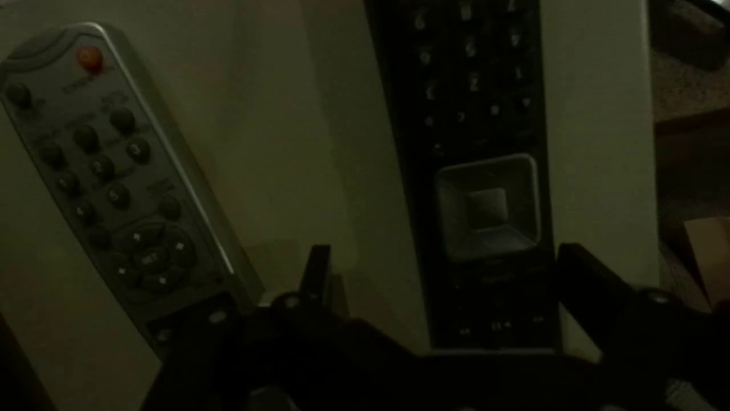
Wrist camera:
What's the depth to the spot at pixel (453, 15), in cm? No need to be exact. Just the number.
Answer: 11
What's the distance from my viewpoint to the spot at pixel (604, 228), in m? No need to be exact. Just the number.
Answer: 0.16
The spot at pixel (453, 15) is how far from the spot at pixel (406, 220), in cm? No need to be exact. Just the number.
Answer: 7
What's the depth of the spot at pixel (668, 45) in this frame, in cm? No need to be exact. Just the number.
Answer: 82
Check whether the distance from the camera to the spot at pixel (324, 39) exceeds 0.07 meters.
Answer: yep
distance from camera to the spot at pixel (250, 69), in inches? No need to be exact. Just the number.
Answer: 6
